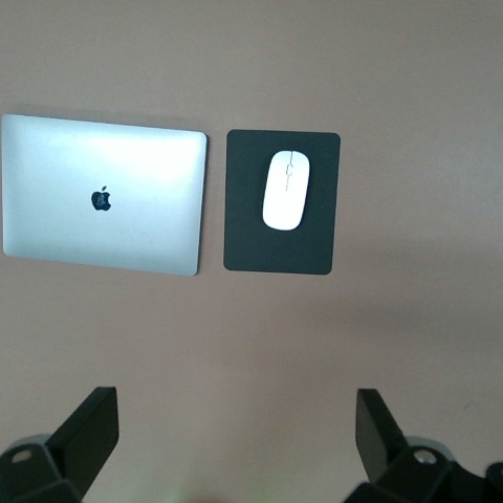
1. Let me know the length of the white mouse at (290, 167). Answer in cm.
11.4
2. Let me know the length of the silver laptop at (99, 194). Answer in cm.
30.5
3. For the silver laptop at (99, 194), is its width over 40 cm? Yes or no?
no
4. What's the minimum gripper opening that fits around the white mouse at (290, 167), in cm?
5.7
